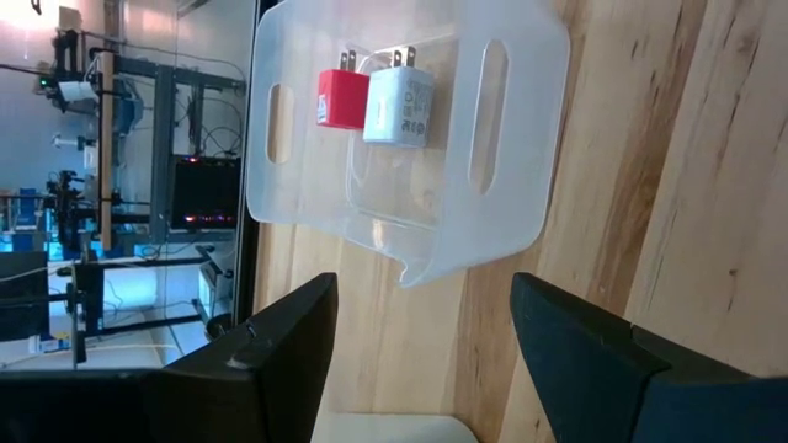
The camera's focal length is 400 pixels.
claw alignment to the white cube at pixel (x=397, y=105) - left 11 millimeters and up 42 millimeters
the pink cube at pixel (x=341, y=99) distance along gripper axis - 200 millimeters
Cam view up-or-down from the tool axis for the pink cube at pixel (x=341, y=99) - up
the white cube at pixel (x=397, y=105) z-depth - 233 millimeters
